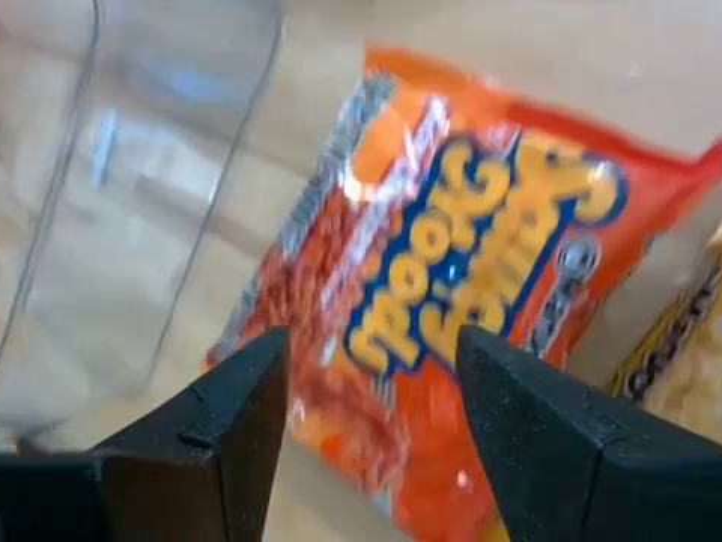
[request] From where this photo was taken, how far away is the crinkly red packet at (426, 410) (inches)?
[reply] 5.7
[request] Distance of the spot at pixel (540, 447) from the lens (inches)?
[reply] 2.9
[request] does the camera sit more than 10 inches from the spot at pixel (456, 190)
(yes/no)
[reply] no
